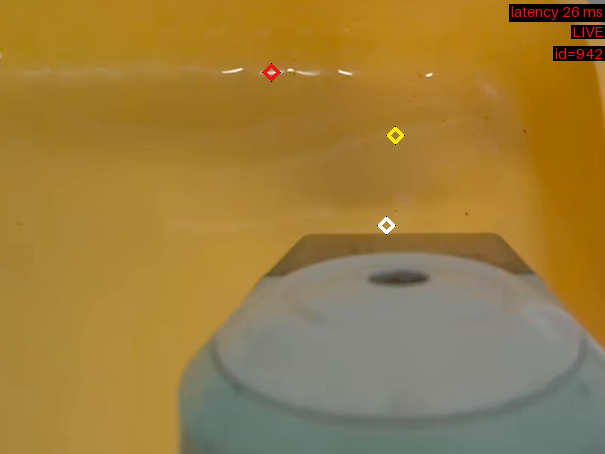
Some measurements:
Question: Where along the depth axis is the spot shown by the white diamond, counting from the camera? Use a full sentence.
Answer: The z-distance from the camera to the spot shown by the white diamond is 8.5 in.

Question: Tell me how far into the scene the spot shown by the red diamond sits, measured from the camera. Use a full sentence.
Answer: The spot shown by the red diamond has a depth from the camera of 8.9 in.

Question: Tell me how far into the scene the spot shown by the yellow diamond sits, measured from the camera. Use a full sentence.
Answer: In camera coordinates, the spot shown by the yellow diamond has a depth of 8.5 in.

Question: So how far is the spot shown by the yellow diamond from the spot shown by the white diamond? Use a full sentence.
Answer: From the spot shown by the yellow diamond to the spot shown by the white diamond it is 1.4 in.

